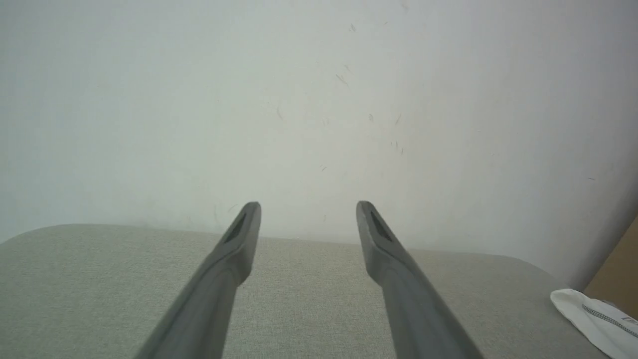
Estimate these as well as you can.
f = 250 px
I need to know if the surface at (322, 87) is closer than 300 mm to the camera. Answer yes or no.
No
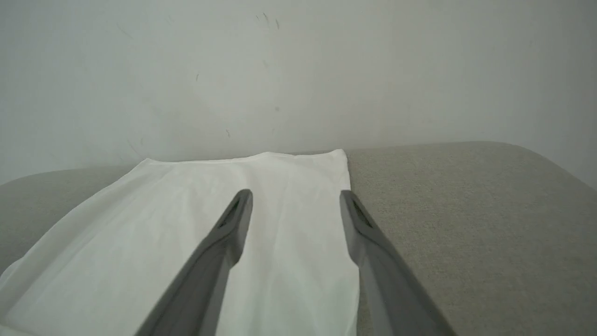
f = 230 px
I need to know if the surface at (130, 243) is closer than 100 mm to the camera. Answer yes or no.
No
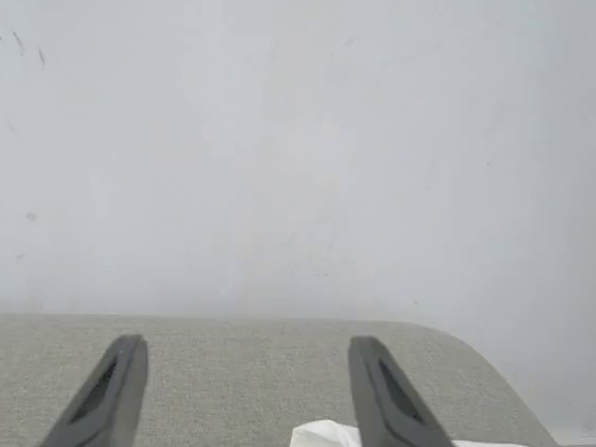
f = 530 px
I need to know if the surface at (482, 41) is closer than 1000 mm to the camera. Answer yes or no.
Yes
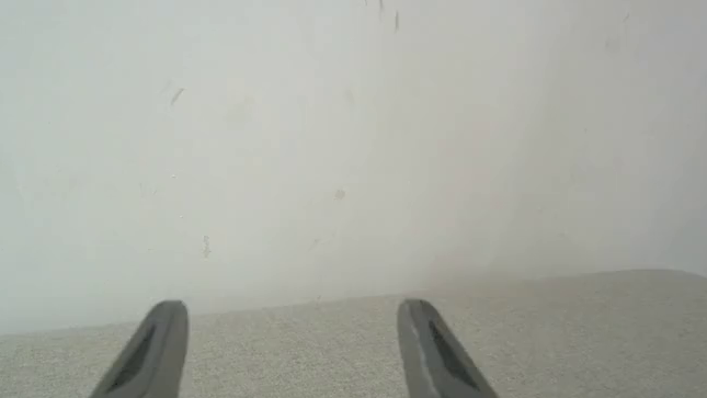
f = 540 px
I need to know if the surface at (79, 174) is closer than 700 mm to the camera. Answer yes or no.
Yes
